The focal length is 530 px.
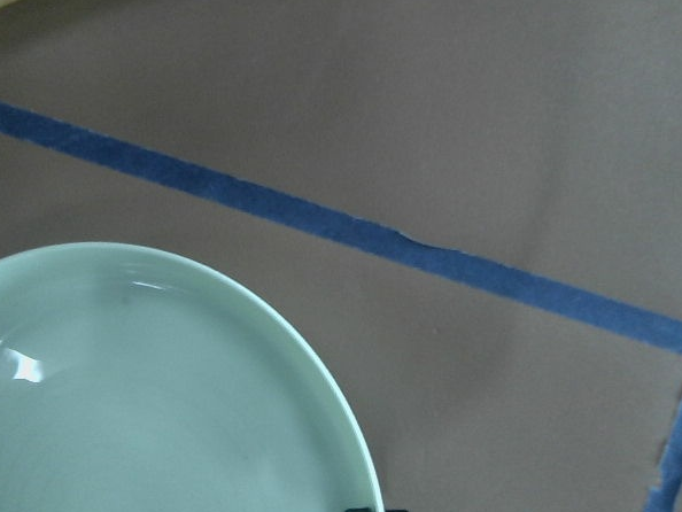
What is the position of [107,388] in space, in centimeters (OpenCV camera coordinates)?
(-7.6, 4.3, 17.2)

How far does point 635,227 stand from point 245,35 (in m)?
0.141

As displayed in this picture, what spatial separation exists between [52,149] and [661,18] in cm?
20.5

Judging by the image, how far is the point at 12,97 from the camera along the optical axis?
0.183 metres

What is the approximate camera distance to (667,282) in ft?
0.548

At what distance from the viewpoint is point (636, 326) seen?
0.550ft

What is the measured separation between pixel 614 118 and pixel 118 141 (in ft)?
0.533

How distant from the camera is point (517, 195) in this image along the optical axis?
0.559 ft

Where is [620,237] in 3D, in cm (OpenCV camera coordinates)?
(8.8, -0.6, 16.8)

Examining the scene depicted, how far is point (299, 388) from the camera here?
172 millimetres

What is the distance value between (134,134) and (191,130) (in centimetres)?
2.0

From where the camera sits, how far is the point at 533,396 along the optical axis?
0.170 meters

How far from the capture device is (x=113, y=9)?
180mm

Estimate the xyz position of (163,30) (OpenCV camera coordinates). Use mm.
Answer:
(-60, -76, 179)

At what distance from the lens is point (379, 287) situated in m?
0.174

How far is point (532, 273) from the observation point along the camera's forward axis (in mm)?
170

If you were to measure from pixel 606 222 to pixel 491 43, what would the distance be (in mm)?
68

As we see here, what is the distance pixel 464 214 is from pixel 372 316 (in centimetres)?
4.4
